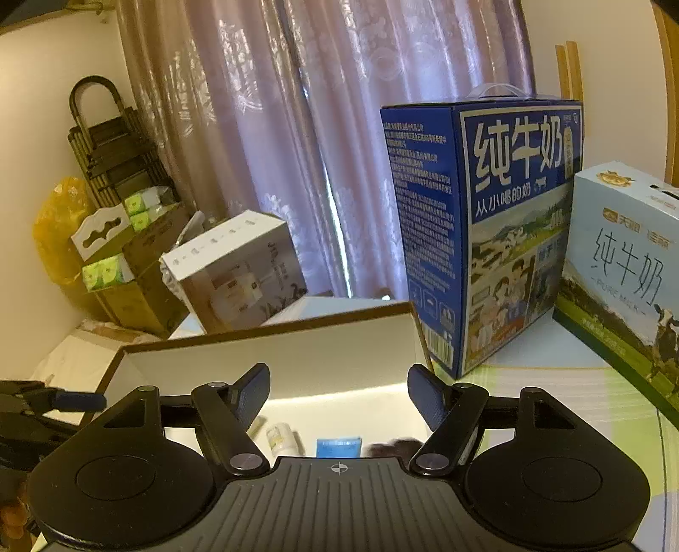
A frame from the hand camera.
**What's the depth to the tube located at (338,447)? Answer in a sentence.**
It's about 29.6 cm away.

**What's the depth to the bottle located at (282,440)? Answer in a sentence.**
It's about 28.8 cm away.

**What's the depth to the tall blue milk carton located at (488,237)? Answer in a sentence.**
It's about 24.3 cm away.

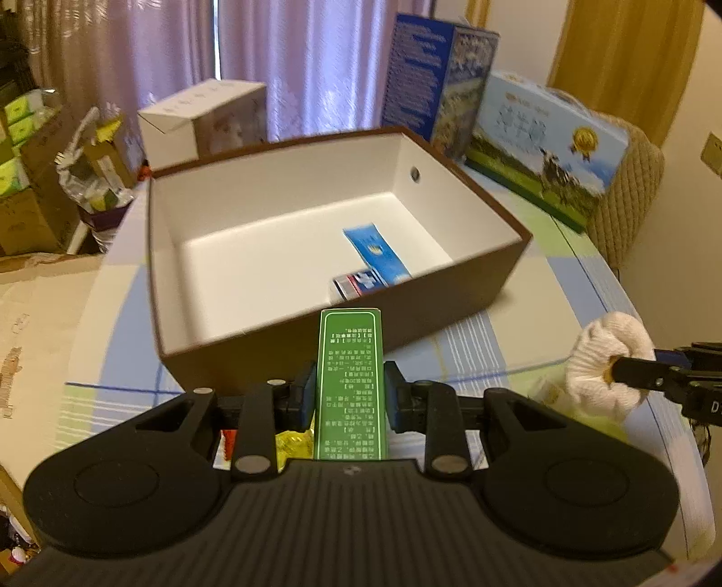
**What's the depth to the sheer purple curtains located at (289,68)? Answer in a sentence.**
It's about 114.0 cm away.

**What's the depth to the spot at pixel (262,58)? Answer in a sentence.**
It's about 109.1 cm away.

**What's the depth to the spot at pixel (593,374)? Answer in a sentence.**
It's about 17.9 cm away.

